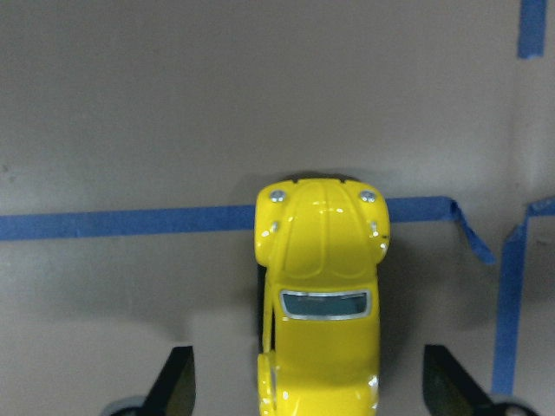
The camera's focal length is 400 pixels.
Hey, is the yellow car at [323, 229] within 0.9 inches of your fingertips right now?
no

